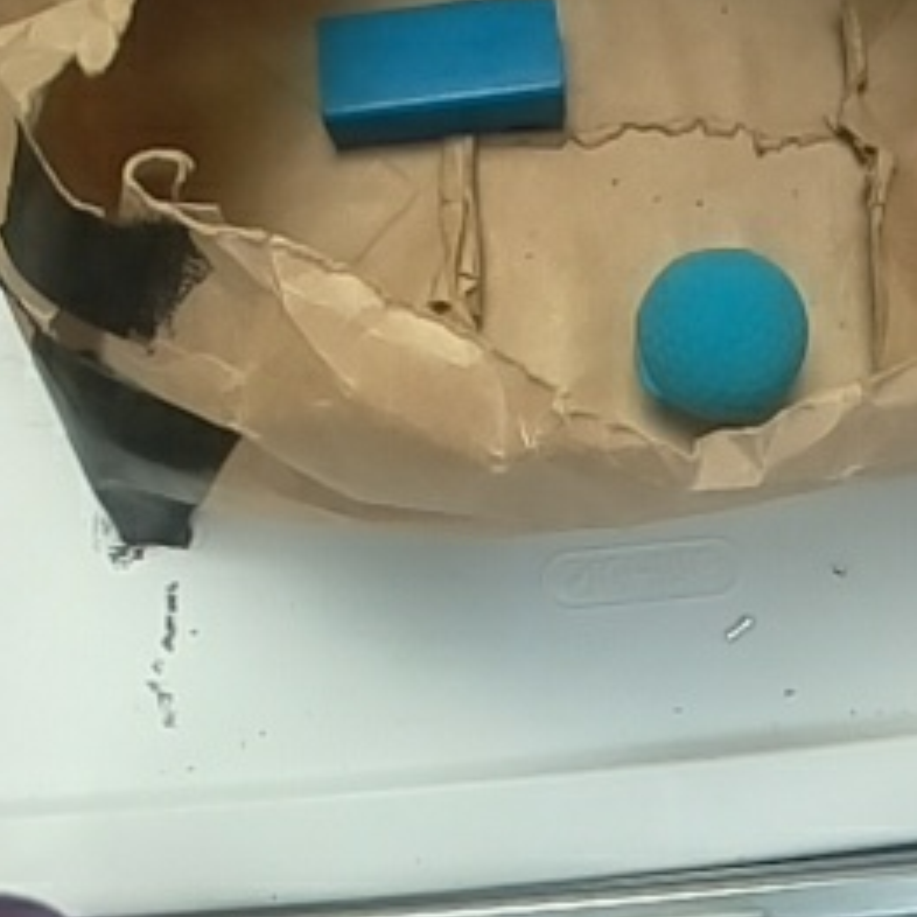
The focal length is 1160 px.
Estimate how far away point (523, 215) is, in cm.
29.6
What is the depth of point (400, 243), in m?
0.294
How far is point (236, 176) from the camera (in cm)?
29.8
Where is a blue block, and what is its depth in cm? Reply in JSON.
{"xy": [474, 64], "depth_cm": 28.4}
